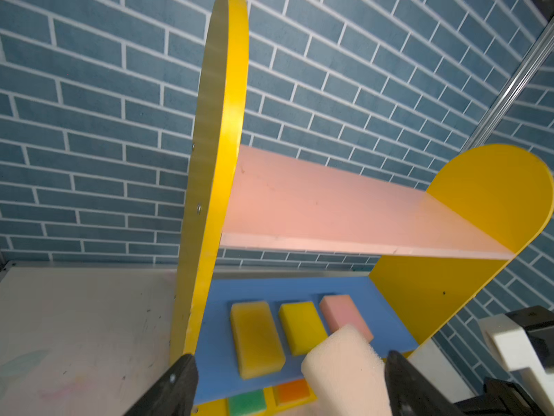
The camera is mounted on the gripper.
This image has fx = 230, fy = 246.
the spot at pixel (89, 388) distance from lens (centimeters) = 39
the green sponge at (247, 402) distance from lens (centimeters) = 41
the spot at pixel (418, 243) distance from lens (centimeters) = 27
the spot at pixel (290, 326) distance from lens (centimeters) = 41
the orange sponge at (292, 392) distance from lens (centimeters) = 44
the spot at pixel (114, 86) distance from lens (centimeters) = 45
